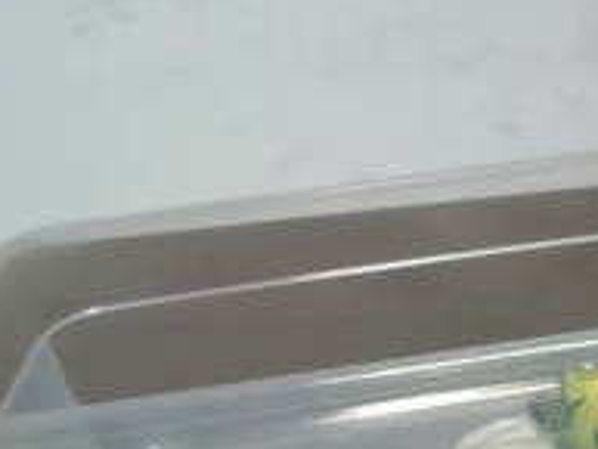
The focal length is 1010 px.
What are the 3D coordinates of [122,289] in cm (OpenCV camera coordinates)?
(-6.4, 2.6, 40.9)

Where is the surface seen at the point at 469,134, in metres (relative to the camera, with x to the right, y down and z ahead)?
(0.099, -0.053, 0.594)

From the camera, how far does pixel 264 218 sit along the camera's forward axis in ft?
1.279

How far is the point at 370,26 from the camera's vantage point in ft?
1.898

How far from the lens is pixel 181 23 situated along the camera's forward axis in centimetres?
59.4

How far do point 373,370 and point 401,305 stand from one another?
0.135m

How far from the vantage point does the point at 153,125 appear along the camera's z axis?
620 mm

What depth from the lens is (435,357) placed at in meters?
0.263

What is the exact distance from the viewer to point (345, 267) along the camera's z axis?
0.395m

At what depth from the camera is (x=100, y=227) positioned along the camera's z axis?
404 mm

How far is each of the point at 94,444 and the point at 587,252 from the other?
0.196 m

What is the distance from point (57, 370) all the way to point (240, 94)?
24.1 centimetres

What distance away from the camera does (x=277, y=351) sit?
41.3 centimetres

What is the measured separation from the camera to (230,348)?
0.414m

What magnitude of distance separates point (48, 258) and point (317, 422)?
0.160 m

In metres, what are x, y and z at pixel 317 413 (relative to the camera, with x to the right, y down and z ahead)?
(0.005, 0.050, 0.271)

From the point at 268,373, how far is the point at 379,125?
225 millimetres

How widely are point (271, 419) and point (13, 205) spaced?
0.415m
